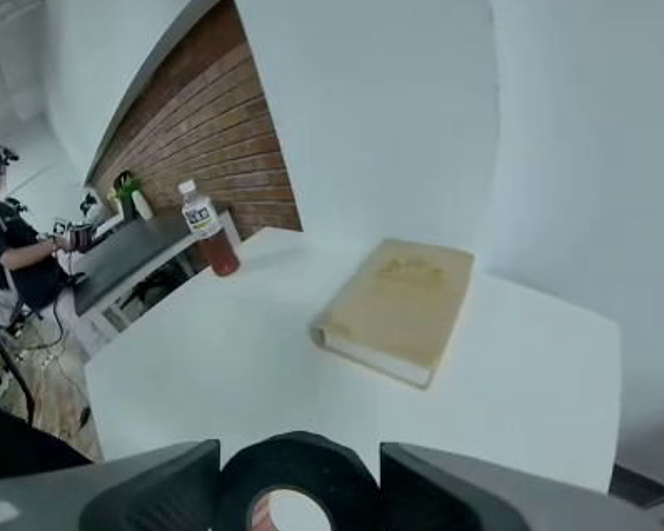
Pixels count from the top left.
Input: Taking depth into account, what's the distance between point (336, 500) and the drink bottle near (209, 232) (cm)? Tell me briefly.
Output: Point (336, 500) and the drink bottle near (209, 232) are 51.8 cm apart.
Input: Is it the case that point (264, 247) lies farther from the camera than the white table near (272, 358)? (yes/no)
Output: Yes
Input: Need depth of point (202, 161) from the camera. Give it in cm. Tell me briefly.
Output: Measured from the camera, point (202, 161) is 108.1 cm away.
